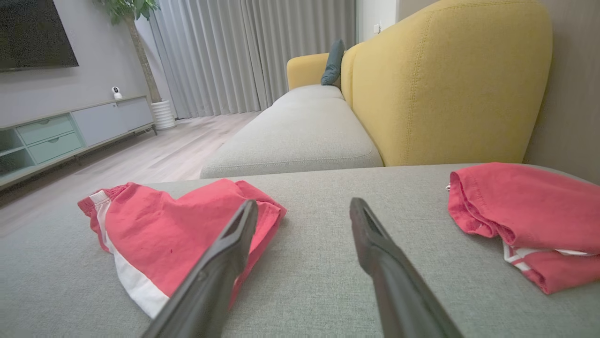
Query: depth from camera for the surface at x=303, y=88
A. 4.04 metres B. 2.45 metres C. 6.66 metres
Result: B. 2.45 metres
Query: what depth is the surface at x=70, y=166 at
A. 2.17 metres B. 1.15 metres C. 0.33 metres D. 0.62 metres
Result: A. 2.17 metres
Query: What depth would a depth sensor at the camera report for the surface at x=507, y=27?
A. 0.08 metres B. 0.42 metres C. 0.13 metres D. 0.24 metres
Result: B. 0.42 metres
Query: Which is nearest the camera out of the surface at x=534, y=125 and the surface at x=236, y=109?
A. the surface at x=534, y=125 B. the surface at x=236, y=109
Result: A. the surface at x=534, y=125
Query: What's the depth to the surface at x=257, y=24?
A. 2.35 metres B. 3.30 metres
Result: B. 3.30 metres
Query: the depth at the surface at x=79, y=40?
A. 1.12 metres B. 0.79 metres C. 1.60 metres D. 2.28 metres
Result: D. 2.28 metres
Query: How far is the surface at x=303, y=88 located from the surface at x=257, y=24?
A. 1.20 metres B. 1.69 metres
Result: B. 1.69 metres
